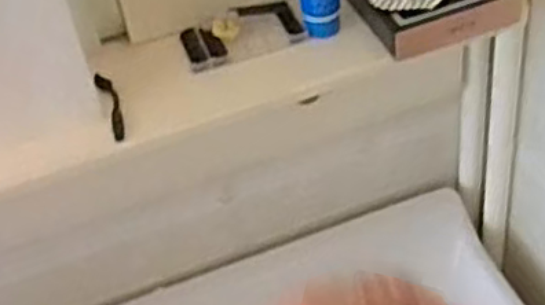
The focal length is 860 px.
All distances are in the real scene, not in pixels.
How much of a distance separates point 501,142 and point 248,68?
28.2 centimetres

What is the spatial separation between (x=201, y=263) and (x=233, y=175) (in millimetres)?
106

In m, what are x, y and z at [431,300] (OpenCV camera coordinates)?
(0.068, 0.063, 0.368)

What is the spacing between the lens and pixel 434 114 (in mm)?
719

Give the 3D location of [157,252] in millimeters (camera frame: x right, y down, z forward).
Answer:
(-95, 82, 716)

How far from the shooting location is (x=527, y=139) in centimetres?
68.0

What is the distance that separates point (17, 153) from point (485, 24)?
0.932 feet

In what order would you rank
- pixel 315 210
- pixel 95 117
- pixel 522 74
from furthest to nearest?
pixel 315 210 → pixel 522 74 → pixel 95 117

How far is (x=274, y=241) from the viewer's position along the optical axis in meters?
0.753

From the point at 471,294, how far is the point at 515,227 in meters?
0.073

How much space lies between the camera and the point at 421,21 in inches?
19.81

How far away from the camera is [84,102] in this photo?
48.7cm

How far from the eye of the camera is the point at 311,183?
2.372 feet

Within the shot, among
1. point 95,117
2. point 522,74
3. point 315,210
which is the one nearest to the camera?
point 95,117

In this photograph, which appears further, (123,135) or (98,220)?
(98,220)

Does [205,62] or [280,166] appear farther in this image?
[280,166]

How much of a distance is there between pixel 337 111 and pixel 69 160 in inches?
9.47

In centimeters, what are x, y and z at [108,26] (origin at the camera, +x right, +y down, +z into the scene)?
(-10.4, -8.0, 54.7)

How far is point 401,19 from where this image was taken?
502 mm

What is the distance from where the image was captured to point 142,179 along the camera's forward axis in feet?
2.108

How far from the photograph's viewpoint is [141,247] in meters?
0.705

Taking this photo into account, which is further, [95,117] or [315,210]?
[315,210]

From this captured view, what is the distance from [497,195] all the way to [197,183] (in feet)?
0.888
